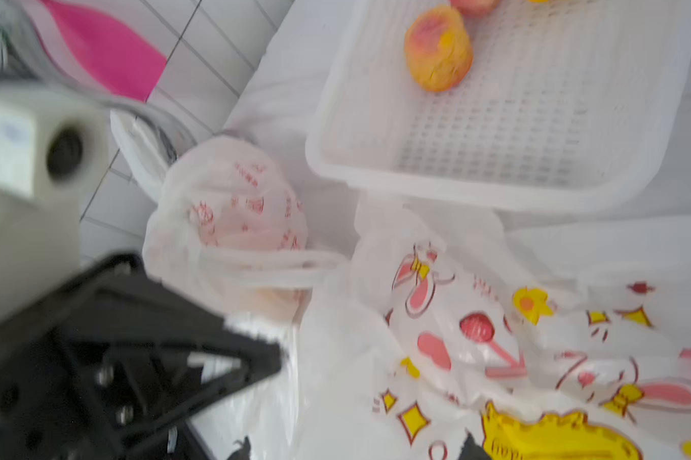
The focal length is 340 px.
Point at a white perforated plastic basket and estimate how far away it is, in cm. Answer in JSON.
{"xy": [546, 135], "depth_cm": 32.8}
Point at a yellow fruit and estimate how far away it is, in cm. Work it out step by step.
Location: (438, 50)
Edge pixels: (406, 60), (469, 38)
Apparent size = sqrt((469 - 406)**2 + (60 - 38)**2) = 67 px
Real size ~ 6.5 cm
Depth = focal length * real size / apparent size = 340 * 6.5 / 67 = 33.0 cm
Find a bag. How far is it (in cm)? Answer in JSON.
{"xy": [225, 240], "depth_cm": 35.0}
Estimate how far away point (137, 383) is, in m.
0.146
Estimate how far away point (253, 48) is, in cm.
61.4
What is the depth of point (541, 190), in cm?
21.7
